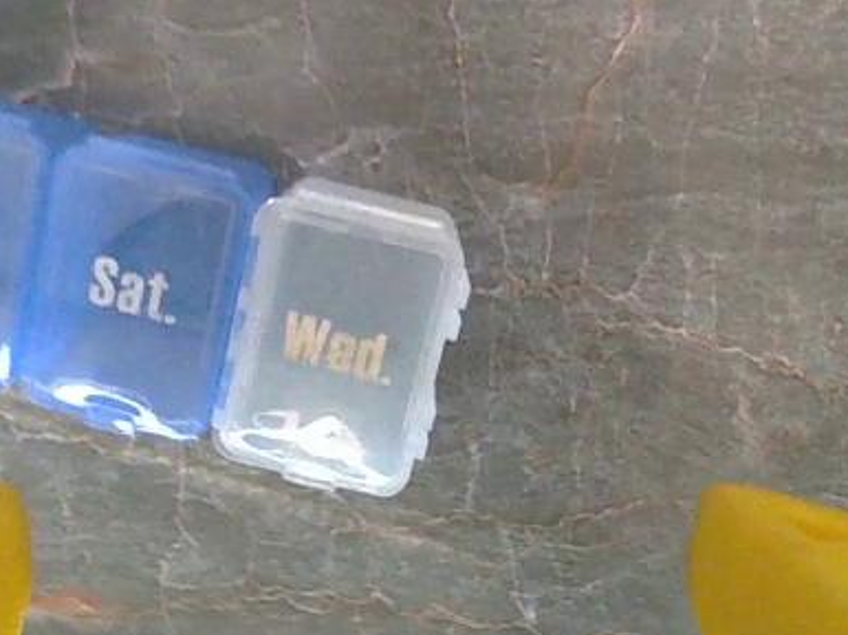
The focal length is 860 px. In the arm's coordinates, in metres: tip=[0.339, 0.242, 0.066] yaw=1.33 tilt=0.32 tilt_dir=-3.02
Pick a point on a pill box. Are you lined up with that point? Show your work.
Pill box: pixel (355, 296)
Going straight down, the gripper lands at: (382, 428)
Gap right in the picture ≈ -0.004 m
Gap up in the picture ≈ 0.019 m
Picture right, in the arm's axes = (cos(yaw), sin(yaw)) = (cos(1.33), sin(1.33)) = (0.238, 0.971)
Picture up, in the arm's axes = (-sin(yaw), cos(yaw)) = (-0.971, 0.238)
Move = gap right · picture right + gap up · picture up = -0.004 · (0.238, 0.971) + 0.019 · (-0.971, 0.238) = (-0.019, 0.001) m
Goal = tip + move = (0.339, 0.242) + (-0.019, 0.001) = (0.320, 0.243) m
Length of the move = √((-0.019)² + 0.001²) = 0.019 m
Lined up (within 0.02 m)? 0.019 < 0.02, so yes
